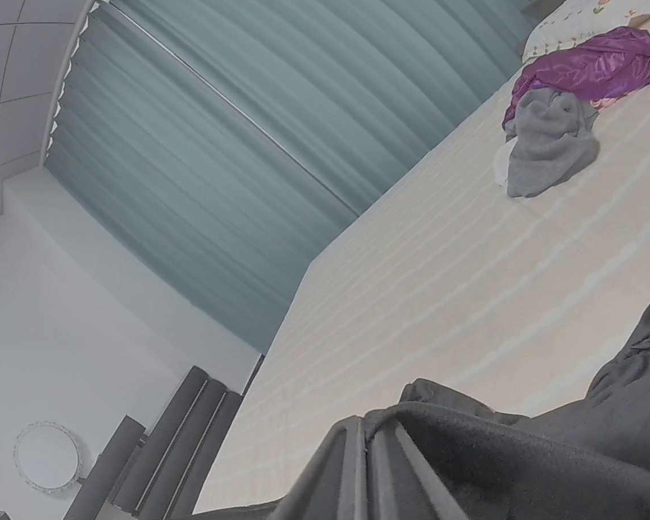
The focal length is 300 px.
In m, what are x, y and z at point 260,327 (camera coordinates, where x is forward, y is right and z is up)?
(2.506, -0.559, -0.576)

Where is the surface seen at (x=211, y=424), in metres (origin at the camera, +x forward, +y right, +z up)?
(2.055, -0.904, -1.262)

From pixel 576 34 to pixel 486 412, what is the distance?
1.10 metres

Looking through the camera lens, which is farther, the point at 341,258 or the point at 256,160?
the point at 256,160

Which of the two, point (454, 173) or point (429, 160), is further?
point (429, 160)

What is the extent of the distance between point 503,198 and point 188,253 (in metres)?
2.29

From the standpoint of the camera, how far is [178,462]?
168.8 cm

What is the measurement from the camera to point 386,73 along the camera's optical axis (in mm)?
1405

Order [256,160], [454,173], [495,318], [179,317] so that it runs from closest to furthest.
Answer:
[495,318]
[454,173]
[256,160]
[179,317]

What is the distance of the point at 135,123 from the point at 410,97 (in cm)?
184.7

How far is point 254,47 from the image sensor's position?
1461 mm

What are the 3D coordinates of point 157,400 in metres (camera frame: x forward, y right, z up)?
(2.135, -1.400, -1.129)

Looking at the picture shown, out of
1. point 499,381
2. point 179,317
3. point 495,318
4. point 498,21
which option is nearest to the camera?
point 499,381

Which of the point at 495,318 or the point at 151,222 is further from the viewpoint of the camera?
the point at 151,222

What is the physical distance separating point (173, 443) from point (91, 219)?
6.560 ft

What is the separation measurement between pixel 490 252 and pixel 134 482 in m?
2.29

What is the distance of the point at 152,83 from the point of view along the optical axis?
1662 millimetres

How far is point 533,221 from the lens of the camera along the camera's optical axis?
37.4cm

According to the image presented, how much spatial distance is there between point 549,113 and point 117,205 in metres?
2.80

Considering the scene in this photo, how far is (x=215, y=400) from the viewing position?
2197mm

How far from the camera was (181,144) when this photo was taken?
1.84m

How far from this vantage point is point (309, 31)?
136.9 cm

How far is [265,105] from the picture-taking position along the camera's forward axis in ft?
5.31
